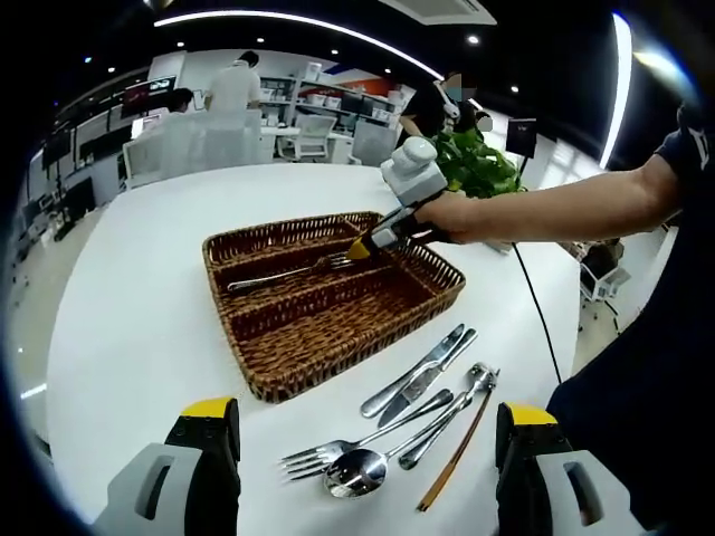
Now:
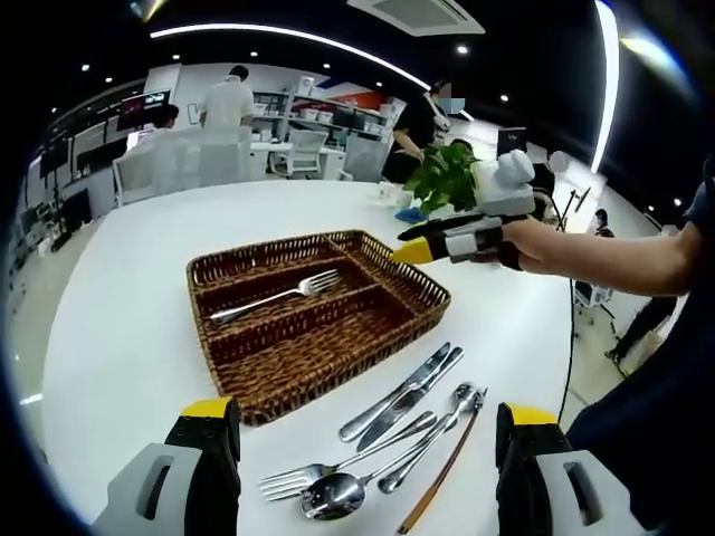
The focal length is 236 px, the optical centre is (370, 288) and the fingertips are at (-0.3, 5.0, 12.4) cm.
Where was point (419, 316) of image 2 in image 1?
[437, 296]
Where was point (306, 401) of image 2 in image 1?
[328, 377]
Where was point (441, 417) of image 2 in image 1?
[457, 395]
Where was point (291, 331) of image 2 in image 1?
[311, 308]
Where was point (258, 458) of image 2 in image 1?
[281, 435]
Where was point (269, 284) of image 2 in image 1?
[287, 262]
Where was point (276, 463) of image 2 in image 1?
[298, 441]
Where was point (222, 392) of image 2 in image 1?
[245, 368]
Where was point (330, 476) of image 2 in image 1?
[352, 452]
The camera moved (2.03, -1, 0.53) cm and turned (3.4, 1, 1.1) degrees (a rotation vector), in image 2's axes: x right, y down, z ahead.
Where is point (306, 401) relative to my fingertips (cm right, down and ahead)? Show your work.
Match in image 1: (328, 377)
Lens distortion: too large to triangulate
Estimated depth: about 21.8 cm
Right of the camera: about -6.6 cm
Down from the camera: about 11.6 cm
Offset = (right, down, depth) - fingertips = (-6.6, 11.6, 21.8) - (-0.3, 5.0, 12.4) = (-6.3, 6.6, 9.4) cm
Would the fingertips close on that exact spot? no
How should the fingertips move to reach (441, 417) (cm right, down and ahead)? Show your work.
Match in image 1: (457, 395)
Lens distortion: too large to triangulate
Estimated depth: about 24.4 cm
Right of the camera: about 8.6 cm
Down from the camera: about 15.4 cm
Offset = (right, down, depth) - fingertips = (8.6, 15.4, 24.4) - (-0.3, 5.0, 12.4) = (8.9, 10.4, 12.0) cm
Would the fingertips close on that exact spot? no
